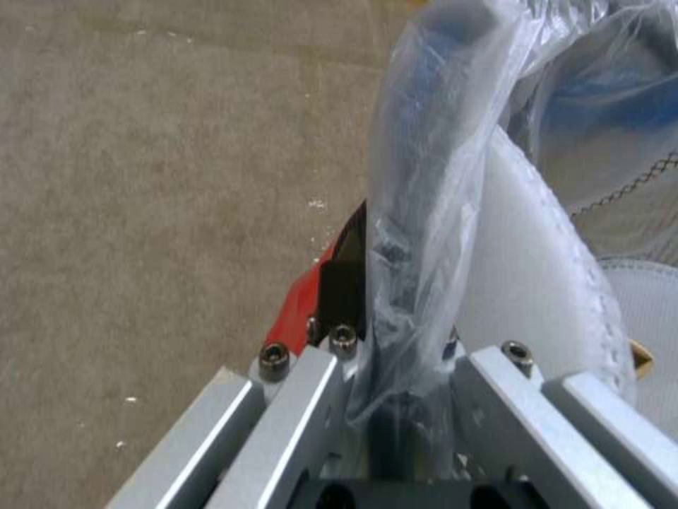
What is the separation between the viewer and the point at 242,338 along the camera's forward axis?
0.485 meters

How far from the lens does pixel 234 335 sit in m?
0.485

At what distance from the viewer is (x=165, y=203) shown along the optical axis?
556 millimetres

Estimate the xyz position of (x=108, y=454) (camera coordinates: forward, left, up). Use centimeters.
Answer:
(39.3, 26.2, -17.4)

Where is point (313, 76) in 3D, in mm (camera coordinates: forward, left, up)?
(776, 51, 297)

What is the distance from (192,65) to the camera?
0.716m

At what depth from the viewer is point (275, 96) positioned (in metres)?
0.723

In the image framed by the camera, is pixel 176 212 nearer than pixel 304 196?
Yes

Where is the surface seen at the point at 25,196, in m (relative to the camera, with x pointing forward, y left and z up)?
(0.513, 0.464, 0.063)

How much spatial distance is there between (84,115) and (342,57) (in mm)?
540

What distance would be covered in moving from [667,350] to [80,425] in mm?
532

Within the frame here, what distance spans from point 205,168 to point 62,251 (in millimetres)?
227

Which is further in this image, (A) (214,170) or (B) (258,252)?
(A) (214,170)

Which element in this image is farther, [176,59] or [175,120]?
[176,59]

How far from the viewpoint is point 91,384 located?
16.57 inches

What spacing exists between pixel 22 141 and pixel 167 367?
0.392 m

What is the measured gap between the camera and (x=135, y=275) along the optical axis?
493mm

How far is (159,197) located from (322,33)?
522 mm

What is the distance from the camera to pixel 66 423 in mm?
398

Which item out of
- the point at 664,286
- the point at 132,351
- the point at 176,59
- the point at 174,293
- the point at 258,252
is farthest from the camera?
the point at 176,59

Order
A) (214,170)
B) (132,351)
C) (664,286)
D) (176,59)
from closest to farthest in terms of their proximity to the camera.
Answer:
(664,286) → (132,351) → (214,170) → (176,59)

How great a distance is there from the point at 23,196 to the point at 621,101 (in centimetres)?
69.3

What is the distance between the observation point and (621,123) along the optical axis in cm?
14.6
